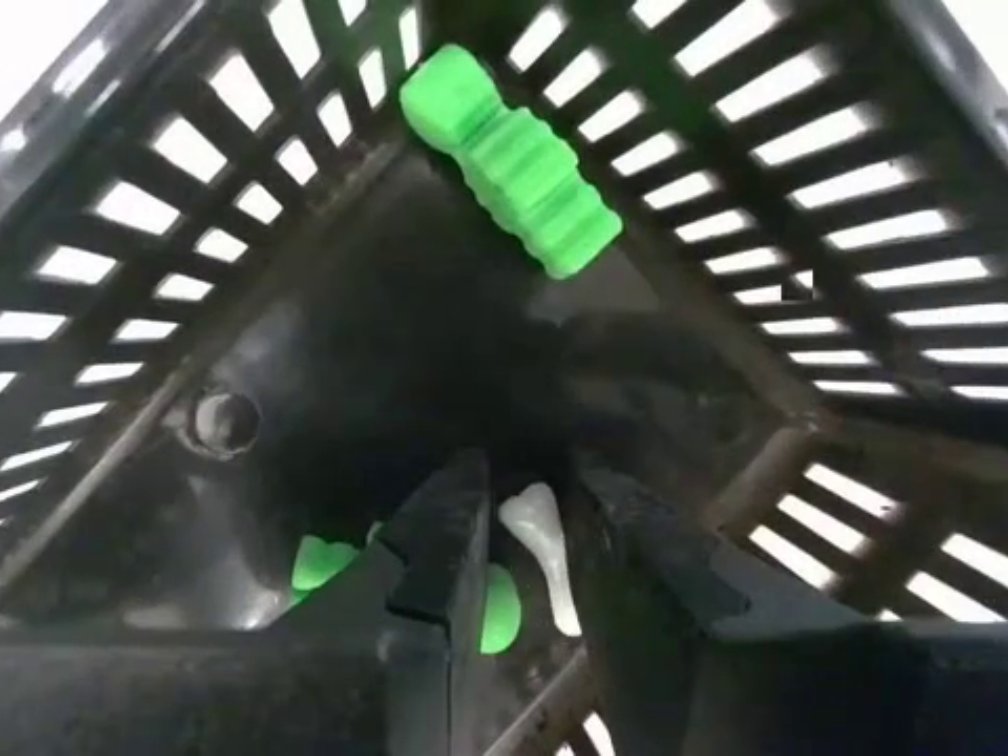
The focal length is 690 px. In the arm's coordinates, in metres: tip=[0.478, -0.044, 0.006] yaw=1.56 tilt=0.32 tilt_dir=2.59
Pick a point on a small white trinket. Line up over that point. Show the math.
Small white trinket: pixel (534, 544)
Spot straight below the gripper: (538, 488)
Offset right in the image ~ -0.002 m
Offset up in the image ~ -0.008 m
Image right, in the arm's axes = (cos(yaw), sin(yaw)) = (cos(1.56), sin(1.56)) = (0.011, 1.000)
Image up, in the arm's axes = (-sin(yaw), cos(yaw)) = (-1.000, 0.011)
Move = offset right * image right + offset up * image up = -0.002 * (0.011, 1.000) + (-0.008) * (-1.000, 0.011) = (0.008, -0.002) m
Goal = tip + move = (0.478, -0.044) + (0.008, -0.002) = (0.486, -0.046) m
Length of the move = sqrt(0.008**2 + (-0.002)**2) = 0.008 m
Lined up already (within 0.02 m)? 0.008 < 0.02, so yes
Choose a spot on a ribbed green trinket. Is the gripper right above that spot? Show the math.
Ribbed green trinket: pixel (509, 156)
Spot straight below the gripper: (538, 488)
Offset right in the image ~ -0.010 m
Offset up in the image ~ 0.048 m
Image right, in the arm's axes = (cos(yaw), sin(yaw)) = (cos(1.56), sin(1.56)) = (0.011, 1.000)
Image up, in the arm's axes = (-sin(yaw), cos(yaw)) = (-1.000, 0.011)
Move = offset right * image right + offset up * image up = -0.010 * (0.011, 1.000) + 0.048 * (-1.000, 0.011) = (-0.048, -0.009) m
Goal = tip + move = (0.478, -0.044) + (-0.048, -0.009) = (0.430, -0.053) m
Length of the move = sqrt((-0.048)**2 + (-0.009)**2) = 0.049 m
Lined up (within 0.02 m)? 0.049 >= 0.02, so no
